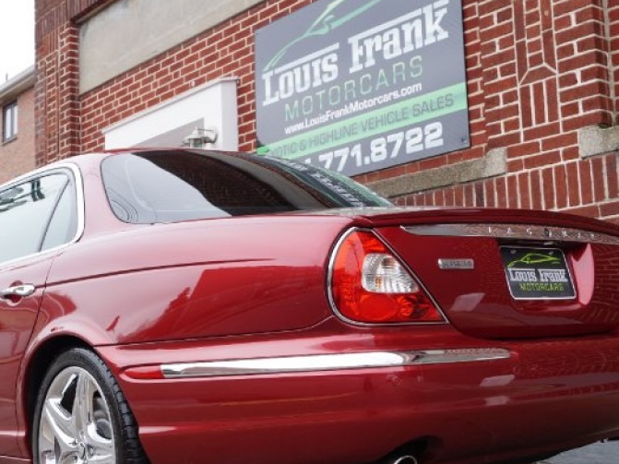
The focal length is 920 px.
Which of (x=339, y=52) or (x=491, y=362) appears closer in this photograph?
(x=491, y=362)

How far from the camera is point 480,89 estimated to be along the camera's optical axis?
589cm

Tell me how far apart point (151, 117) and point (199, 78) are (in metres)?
0.78

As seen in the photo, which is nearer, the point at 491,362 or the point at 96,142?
the point at 491,362

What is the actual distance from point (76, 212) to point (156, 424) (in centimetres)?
106

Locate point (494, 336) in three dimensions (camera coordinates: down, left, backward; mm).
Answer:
(291, -513, -2580)

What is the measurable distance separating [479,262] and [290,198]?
81cm

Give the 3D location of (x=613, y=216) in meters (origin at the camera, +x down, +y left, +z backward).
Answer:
(-0.08, -1.59, -4.90)

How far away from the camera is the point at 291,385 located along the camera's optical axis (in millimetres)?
2419

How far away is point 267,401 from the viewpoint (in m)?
2.45

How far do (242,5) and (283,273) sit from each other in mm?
5785

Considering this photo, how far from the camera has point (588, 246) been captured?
298 cm

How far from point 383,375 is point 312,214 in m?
0.55

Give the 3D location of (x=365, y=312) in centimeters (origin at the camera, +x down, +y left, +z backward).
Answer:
(21, -15, -246)

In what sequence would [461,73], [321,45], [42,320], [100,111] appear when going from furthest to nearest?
[100,111]
[321,45]
[461,73]
[42,320]

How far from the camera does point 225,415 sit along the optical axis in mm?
2508

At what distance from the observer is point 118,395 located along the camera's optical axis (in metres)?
2.75

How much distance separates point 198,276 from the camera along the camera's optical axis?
105 inches

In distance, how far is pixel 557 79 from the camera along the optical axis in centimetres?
541

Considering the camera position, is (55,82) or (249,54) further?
(55,82)

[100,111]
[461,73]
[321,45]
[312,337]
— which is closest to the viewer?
[312,337]

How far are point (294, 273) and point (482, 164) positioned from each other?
3394mm

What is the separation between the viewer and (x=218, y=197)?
3.16m
